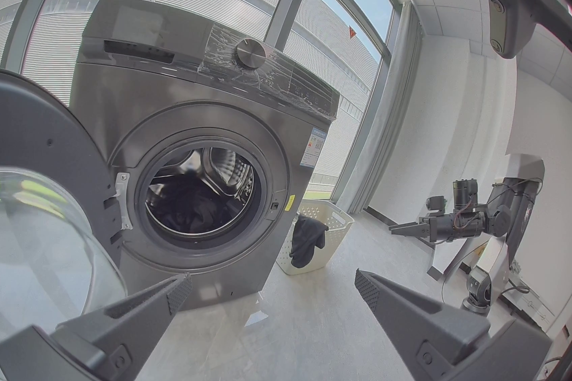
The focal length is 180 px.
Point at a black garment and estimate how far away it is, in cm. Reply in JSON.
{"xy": [307, 239], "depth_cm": 70.4}
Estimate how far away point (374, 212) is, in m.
2.25
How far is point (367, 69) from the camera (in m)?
1.53
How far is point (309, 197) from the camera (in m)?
1.96
